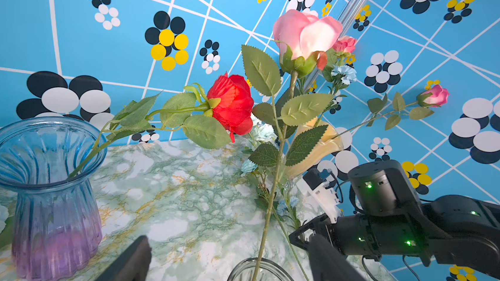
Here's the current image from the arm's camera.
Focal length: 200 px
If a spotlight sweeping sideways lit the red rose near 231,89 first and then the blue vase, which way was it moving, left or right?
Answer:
left
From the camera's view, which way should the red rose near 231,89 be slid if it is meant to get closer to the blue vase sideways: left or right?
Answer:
left
